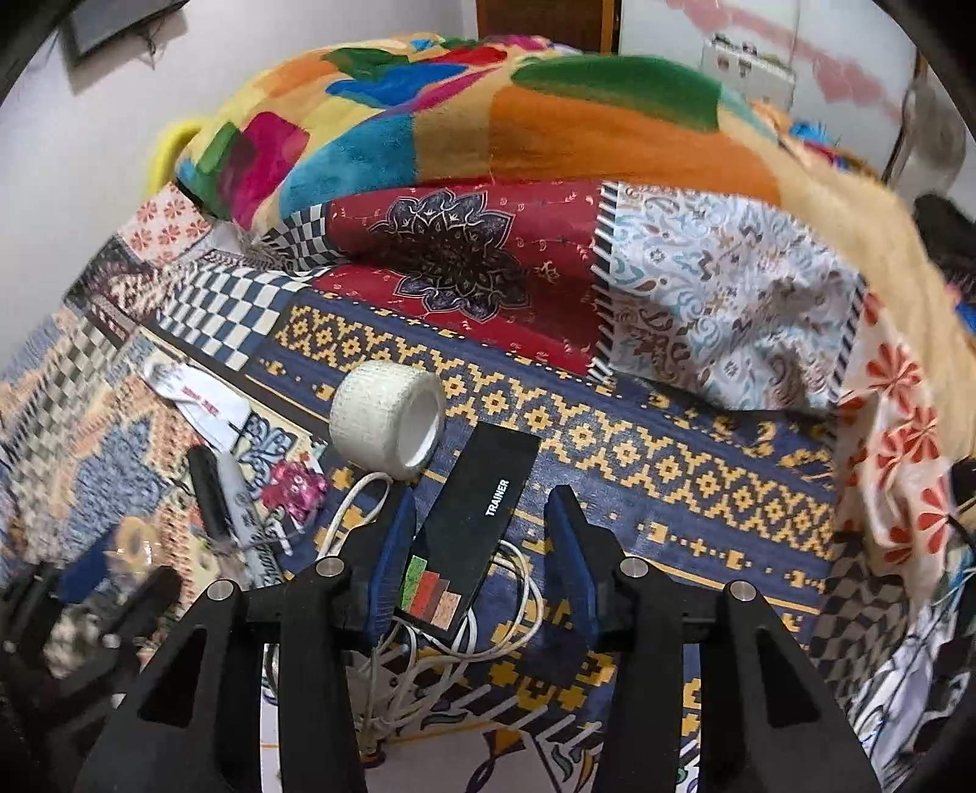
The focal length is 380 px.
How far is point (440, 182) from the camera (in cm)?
21.9
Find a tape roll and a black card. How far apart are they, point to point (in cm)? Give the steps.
Tape roll: pixel (388, 409), depth ≈ 10.6 cm
Black card: pixel (462, 529), depth ≈ 11.9 cm
Offset in the image plane ≈ 4.5 cm
Depth offset = 11.9 − 10.6 = 1.3 cm
Total distance = √(offset in the image plane² + depth offset²) = √(4.5² + 1.3²) = 4.7 cm
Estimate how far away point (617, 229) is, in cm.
16.8
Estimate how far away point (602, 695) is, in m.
0.091
